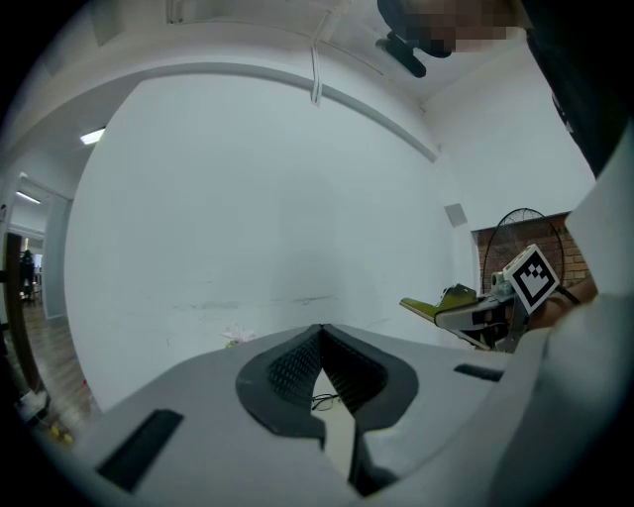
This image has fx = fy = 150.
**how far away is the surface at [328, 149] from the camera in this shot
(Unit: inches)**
about 23.4 inches

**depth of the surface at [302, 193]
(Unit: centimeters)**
about 52.3 centimeters

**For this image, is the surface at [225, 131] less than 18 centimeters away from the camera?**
no

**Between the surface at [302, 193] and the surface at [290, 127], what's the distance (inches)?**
about 13.1 inches

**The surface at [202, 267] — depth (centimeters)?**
about 37.6 centimeters

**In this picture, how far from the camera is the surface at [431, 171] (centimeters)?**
about 102.7 centimeters

